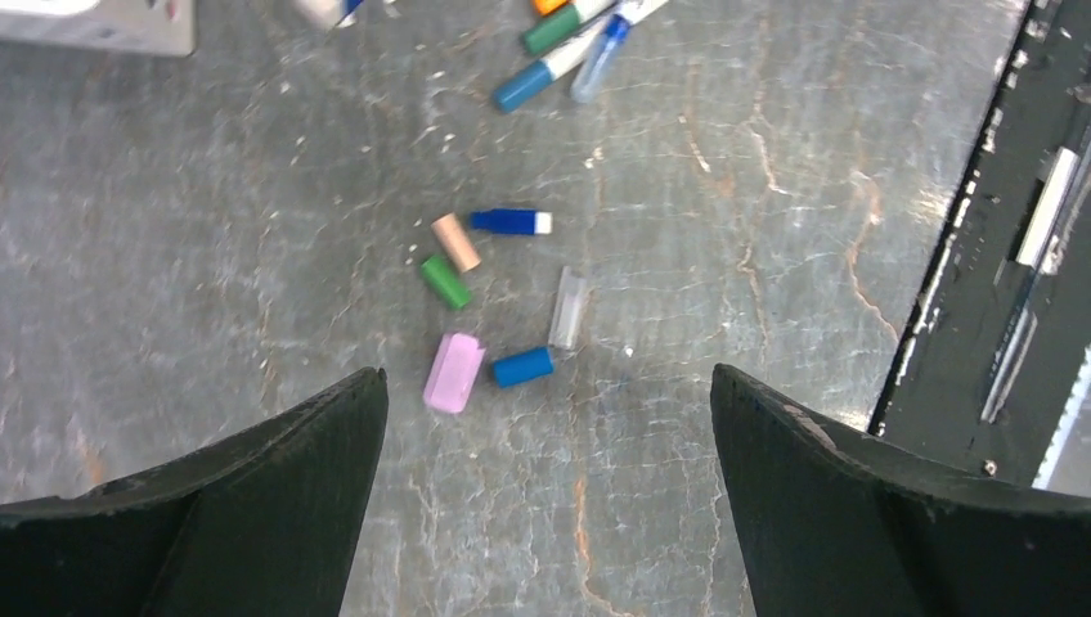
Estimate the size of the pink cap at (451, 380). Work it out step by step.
Real span ~ 4.4 cm
Edges: (441, 411), (467, 334)
Apparent span = sqrt((467 - 441)**2 + (411 - 334)**2) = 81 px
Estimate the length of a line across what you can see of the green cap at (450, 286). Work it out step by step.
Real span ~ 3.1 cm
Edges: (426, 259), (465, 304)
Apparent span = sqrt((465 - 426)**2 + (304 - 259)**2) = 60 px
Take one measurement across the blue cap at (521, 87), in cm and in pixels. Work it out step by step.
Real span ~ 3.1 cm
Edges: (496, 105), (547, 69)
Apparent span = sqrt((547 - 496)**2 + (105 - 69)**2) = 62 px
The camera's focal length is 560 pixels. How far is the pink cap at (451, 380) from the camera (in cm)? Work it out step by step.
Distance from the camera = focal length * real span / apparent span = 560 * 4.4 / 81 = 30.4 cm
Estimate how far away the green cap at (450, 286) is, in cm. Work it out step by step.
Distance from the camera = focal length * real span / apparent span = 560 * 3.1 / 60 = 28.9 cm
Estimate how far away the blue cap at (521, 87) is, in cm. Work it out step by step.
Distance from the camera = focal length * real span / apparent span = 560 * 3.1 / 62 = 28.0 cm
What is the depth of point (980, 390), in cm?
34.0
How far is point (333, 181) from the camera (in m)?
0.286
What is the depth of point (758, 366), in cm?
32.6
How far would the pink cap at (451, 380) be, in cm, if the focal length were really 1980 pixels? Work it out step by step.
Distance from the camera = focal length * real span / apparent span = 1980 * 4.4 / 81 = 107.6 cm
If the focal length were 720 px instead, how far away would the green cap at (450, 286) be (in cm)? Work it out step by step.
Distance from the camera = focal length * real span / apparent span = 720 * 3.1 / 60 = 37.2 cm
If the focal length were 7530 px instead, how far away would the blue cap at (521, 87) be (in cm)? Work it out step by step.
Distance from the camera = focal length * real span / apparent span = 7530 * 3.1 / 62 = 376.5 cm
